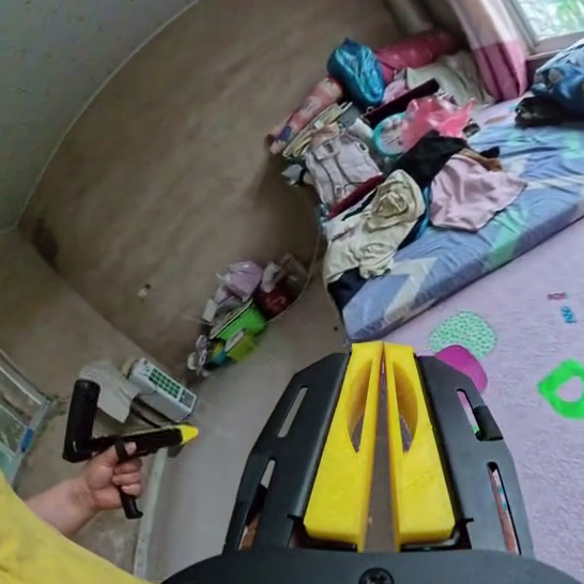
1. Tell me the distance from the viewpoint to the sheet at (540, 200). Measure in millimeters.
The depth is 563 millimeters.
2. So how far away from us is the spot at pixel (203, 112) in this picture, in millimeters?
About 2239 millimeters from the camera.
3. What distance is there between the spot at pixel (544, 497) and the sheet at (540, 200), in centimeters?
Close to 67.1 centimeters.
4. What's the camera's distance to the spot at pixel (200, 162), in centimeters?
That's 238.8 centimeters.
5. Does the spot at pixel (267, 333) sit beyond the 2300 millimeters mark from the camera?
Yes
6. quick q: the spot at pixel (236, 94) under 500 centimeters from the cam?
Yes
